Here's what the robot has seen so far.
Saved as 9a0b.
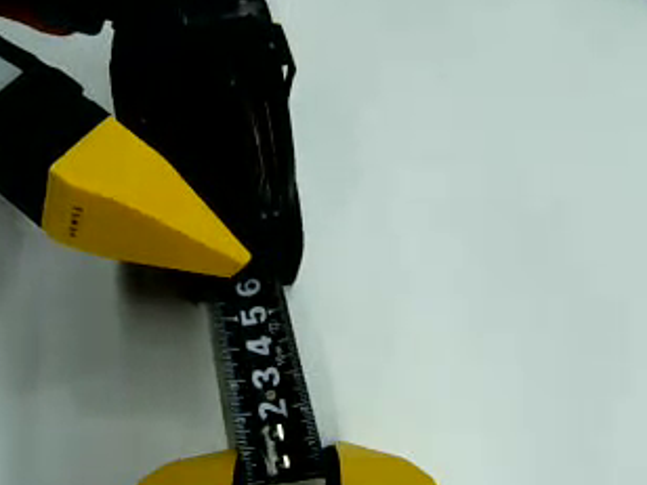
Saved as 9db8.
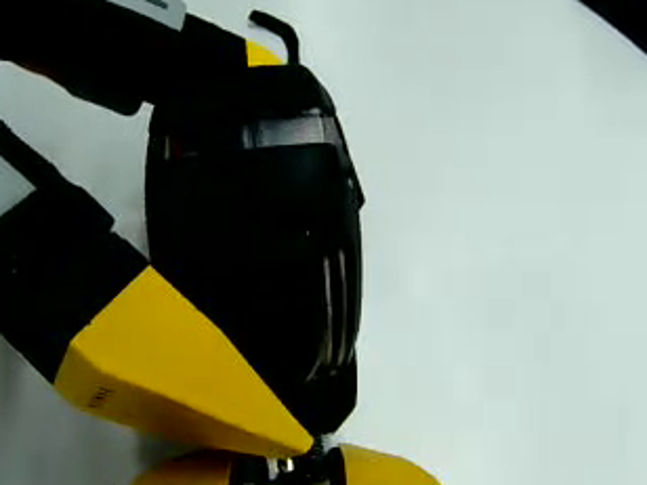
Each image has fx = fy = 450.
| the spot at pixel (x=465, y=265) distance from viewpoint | 17.0 cm. |
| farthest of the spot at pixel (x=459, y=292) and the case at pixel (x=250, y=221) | The spot at pixel (x=459, y=292). |
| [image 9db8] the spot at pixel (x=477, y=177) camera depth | 19.8 cm. |
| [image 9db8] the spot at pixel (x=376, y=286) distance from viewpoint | 16.4 cm. |
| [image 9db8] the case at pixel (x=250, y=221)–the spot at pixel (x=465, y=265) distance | 11.0 cm. |
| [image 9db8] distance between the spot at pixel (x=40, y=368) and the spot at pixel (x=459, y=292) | 14.1 cm. |
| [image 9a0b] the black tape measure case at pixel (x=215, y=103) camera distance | 10.8 cm. |
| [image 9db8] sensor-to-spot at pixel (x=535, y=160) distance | 20.8 cm. |
